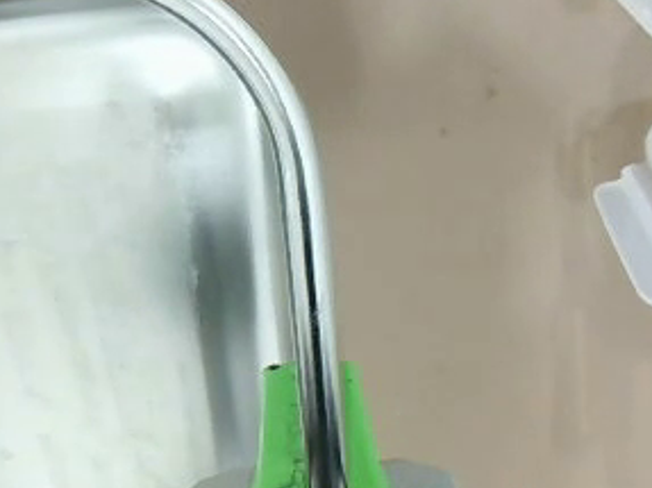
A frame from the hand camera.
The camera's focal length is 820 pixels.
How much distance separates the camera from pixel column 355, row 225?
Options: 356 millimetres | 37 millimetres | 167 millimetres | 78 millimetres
356 millimetres
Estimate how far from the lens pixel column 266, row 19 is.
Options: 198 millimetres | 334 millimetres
334 millimetres
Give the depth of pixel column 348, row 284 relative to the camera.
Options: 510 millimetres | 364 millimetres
364 millimetres
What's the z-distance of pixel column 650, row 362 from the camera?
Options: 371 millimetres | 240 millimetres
371 millimetres
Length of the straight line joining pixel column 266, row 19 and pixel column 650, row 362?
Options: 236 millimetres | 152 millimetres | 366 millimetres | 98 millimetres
236 millimetres
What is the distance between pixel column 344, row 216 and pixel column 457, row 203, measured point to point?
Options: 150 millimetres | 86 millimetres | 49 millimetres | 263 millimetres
49 millimetres
